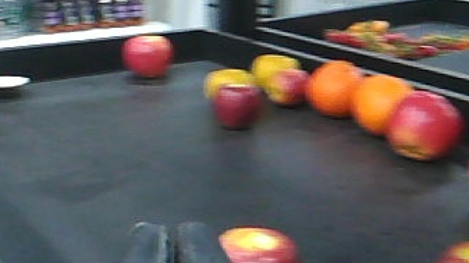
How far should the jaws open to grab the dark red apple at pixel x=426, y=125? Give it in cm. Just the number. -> 9.5
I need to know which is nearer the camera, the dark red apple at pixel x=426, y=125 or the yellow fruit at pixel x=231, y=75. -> dark red apple
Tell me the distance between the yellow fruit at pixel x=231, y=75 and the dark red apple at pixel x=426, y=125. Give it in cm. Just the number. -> 35.4
